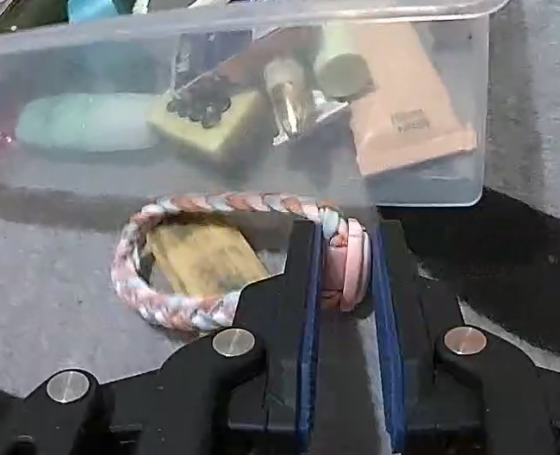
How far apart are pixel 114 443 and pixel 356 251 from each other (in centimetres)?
7.3

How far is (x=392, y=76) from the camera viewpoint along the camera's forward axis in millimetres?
97

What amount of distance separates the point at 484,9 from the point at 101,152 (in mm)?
116

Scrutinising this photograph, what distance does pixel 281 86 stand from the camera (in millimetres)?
106

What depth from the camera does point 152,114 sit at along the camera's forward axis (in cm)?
12.6

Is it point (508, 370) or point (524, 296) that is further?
point (524, 296)

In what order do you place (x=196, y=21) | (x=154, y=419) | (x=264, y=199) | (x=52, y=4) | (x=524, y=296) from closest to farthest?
(x=154, y=419) → (x=196, y=21) → (x=524, y=296) → (x=264, y=199) → (x=52, y=4)

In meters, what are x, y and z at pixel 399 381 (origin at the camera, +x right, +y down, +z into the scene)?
(0.018, 0.024, 0.079)

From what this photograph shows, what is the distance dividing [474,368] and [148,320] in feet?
0.33

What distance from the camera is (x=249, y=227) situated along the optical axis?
0.15 metres

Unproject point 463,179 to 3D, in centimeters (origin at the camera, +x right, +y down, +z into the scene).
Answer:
(4.6, -1.1, 12.7)

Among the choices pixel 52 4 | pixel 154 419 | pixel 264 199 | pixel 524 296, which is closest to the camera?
pixel 154 419

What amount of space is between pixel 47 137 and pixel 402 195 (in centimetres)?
10.6

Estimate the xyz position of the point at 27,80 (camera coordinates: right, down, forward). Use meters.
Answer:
(-0.067, -0.035, 0.124)

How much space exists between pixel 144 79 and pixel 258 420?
0.08m

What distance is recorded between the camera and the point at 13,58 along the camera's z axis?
11.6 cm

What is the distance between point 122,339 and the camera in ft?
0.49

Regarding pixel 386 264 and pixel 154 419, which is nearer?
pixel 154 419

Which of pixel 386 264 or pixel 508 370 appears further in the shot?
pixel 386 264

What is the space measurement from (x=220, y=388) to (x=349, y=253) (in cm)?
5.9

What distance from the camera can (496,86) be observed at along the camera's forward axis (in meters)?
0.15

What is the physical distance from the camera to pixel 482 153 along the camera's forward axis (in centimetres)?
11.7

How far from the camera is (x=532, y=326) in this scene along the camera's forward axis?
0.12m
